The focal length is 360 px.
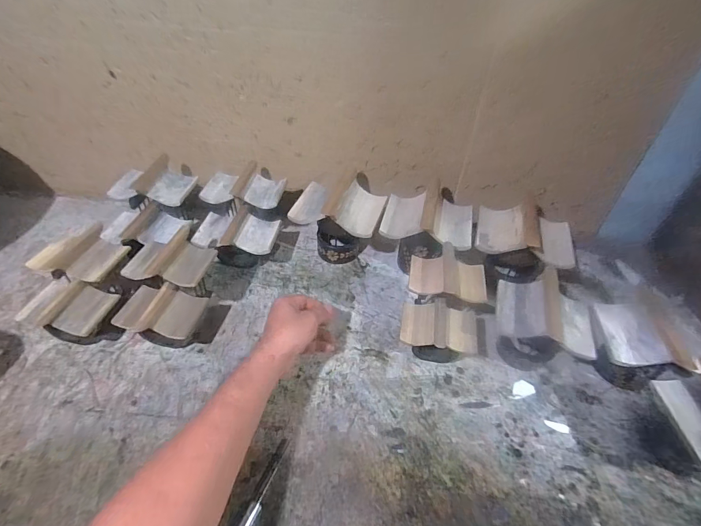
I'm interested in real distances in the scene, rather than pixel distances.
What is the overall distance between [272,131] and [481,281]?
1.521ft

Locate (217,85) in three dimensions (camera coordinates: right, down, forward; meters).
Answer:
(-0.236, -0.315, 0.649)

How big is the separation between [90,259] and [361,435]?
1.513ft

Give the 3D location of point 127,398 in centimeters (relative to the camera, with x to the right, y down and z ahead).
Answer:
(-29.8, 18.2, 48.9)

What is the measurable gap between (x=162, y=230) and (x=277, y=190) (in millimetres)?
216

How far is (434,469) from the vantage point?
1.457 ft

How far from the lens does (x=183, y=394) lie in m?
0.510

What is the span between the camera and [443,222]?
2.036 ft

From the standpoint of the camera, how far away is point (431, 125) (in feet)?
2.194

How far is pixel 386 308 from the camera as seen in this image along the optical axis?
621 mm

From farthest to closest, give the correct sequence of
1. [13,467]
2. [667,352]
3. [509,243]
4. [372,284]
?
[372,284] → [509,243] → [667,352] → [13,467]

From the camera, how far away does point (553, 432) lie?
1.581 feet

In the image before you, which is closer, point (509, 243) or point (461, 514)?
point (461, 514)

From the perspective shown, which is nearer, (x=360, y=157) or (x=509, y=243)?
(x=509, y=243)

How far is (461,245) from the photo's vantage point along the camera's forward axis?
584 millimetres

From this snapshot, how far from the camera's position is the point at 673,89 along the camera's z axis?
0.604m

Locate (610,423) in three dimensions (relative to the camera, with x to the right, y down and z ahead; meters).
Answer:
(0.350, 0.217, 0.492)

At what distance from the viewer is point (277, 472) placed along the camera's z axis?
0.428 metres

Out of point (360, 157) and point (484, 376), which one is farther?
point (360, 157)

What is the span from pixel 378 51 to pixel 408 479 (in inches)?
24.56

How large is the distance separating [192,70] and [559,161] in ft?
2.270

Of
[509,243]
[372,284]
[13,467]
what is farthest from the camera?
[372,284]

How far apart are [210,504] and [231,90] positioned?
0.623 m
